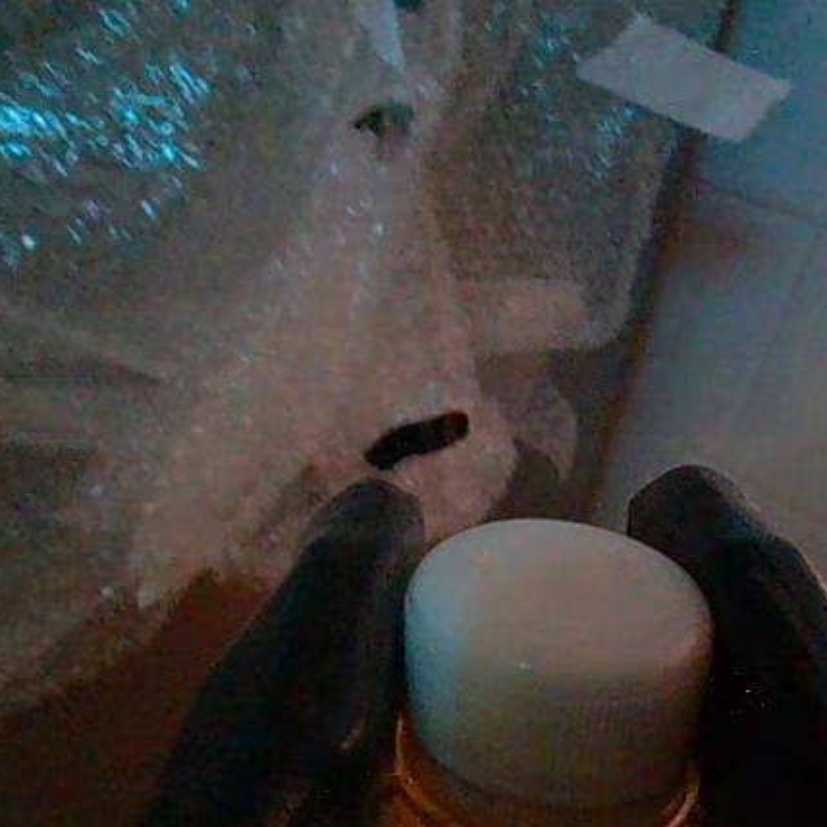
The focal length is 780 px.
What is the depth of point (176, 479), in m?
0.248
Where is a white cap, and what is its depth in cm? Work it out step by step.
Location: (560, 640)
Opposite edges: (408, 638), (700, 691)
Span in pixels = sqrt((700 - 408)^2 + (691 - 638)^2) = 297 px
Real span: about 2.5 cm
Depth = focal length * real span / span in pixels = 780 * 2.5 / 297 = 6.6 cm
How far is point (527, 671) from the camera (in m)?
0.063
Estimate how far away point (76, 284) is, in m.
0.207
